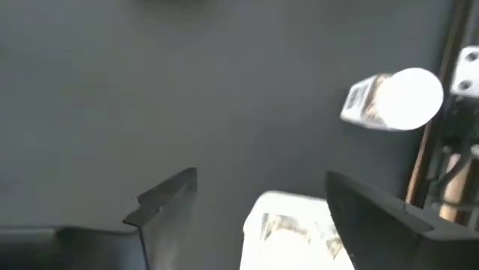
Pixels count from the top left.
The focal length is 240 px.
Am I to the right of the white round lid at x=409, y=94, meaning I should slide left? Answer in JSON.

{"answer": false}

